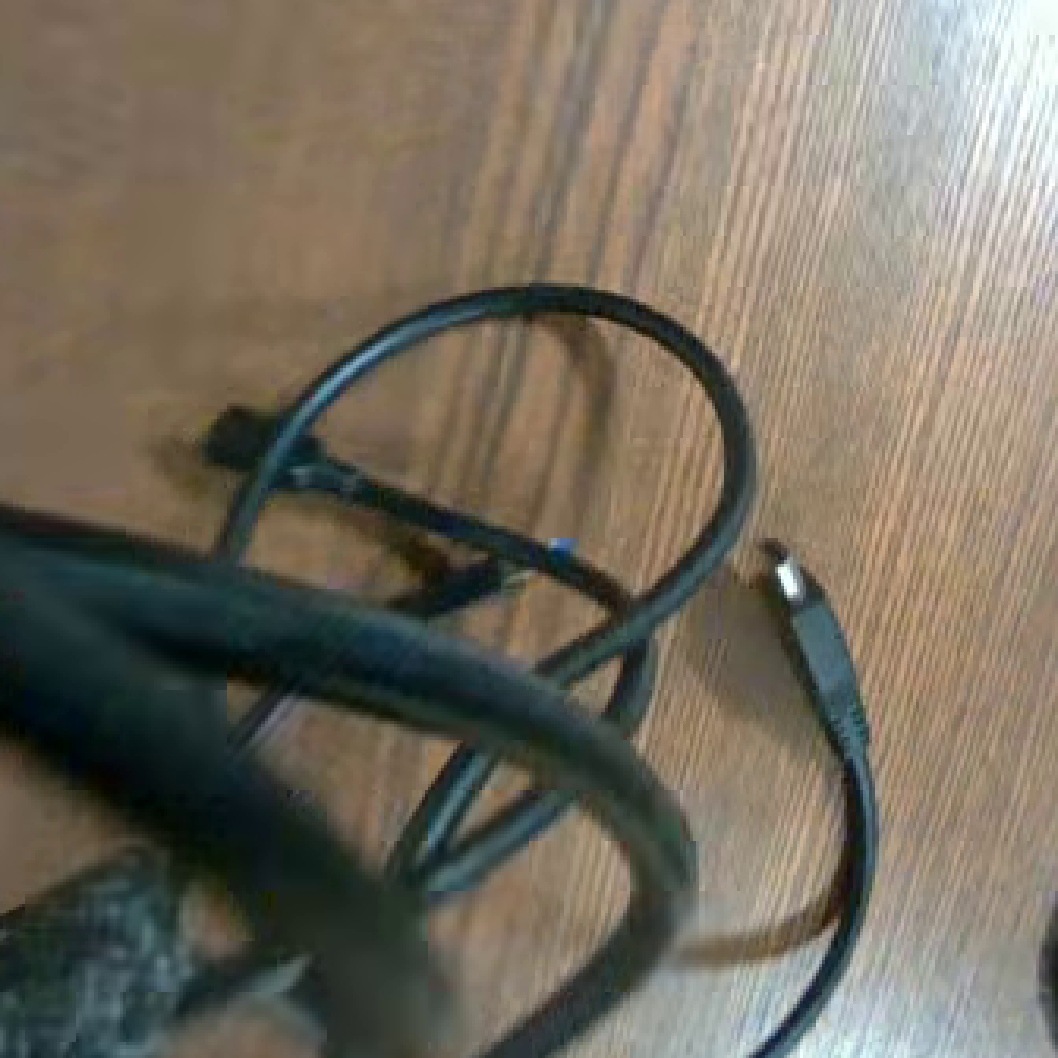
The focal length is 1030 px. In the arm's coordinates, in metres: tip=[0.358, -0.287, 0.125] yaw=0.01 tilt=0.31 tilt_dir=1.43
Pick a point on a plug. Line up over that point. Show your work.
Plug: at (804, 618)
Going straight down, the gripper lands at: (598, 621)
Gap right in the picture: about 0.044 m
Gap up in the picture: about 0.001 m
Picture right, in the arm's axes = (cos(yaw), sin(yaw)) = (cos(0.01), sin(0.01)) = (1.000, 0.010)
Picture up, in the arm's axes = (-sin(yaw), cos(yaw)) = (-0.010, 1.000)
Move = gap right * picture right + gap up * picture up = 0.044 * (1.000, 0.010) + 0.001 * (-0.010, 1.000) = (0.044, 0.001) m
New position = tip + move = (0.358, -0.287) + (0.044, 0.001) = (0.402, -0.286) m
Distance to move = sqrt(0.044^2 + 0.001^2) = 0.044 m
Lined up before the move (within 0.02 m)? 0.044 >= 0.02, so no
